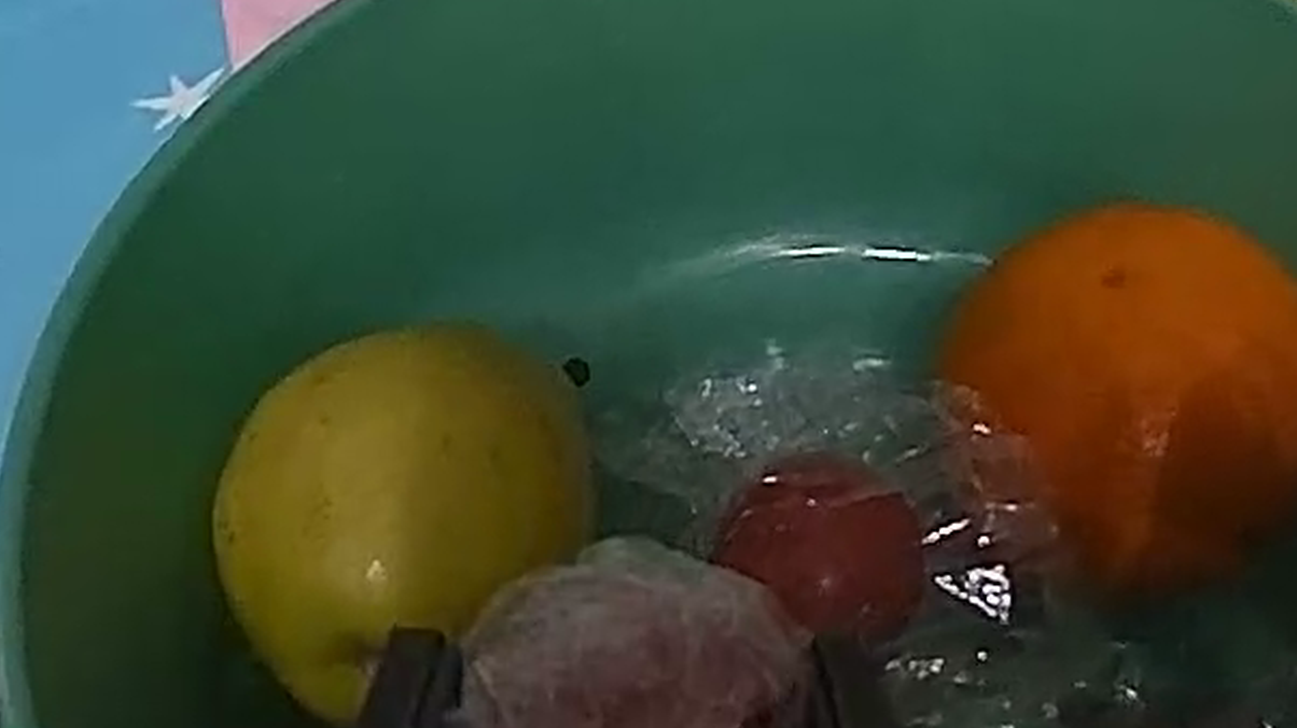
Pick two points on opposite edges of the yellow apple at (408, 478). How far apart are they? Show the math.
Physical size ≈ 5.7 cm
Opposite edges: (228, 610), (554, 373)
Apparent size = √((554 - 228)² + (610 - 373)²) = 403 px
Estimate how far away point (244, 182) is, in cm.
18.0
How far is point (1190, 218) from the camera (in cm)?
19.2
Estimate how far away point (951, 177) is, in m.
0.230
